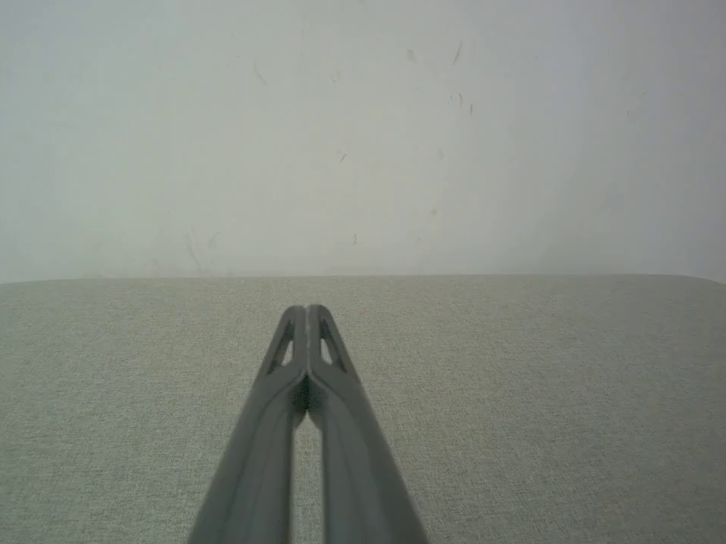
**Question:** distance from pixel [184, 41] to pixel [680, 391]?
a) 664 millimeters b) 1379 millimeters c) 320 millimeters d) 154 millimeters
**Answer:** a)

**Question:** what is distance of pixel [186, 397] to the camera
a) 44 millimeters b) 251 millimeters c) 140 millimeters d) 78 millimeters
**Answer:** b)

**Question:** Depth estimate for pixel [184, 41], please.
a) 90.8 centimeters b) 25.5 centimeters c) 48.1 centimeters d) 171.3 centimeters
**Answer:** c)

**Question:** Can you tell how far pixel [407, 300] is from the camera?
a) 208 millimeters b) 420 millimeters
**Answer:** b)

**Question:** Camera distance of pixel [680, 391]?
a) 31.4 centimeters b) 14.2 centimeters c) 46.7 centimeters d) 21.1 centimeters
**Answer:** a)

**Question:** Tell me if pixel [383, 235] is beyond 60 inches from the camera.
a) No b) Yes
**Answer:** a)

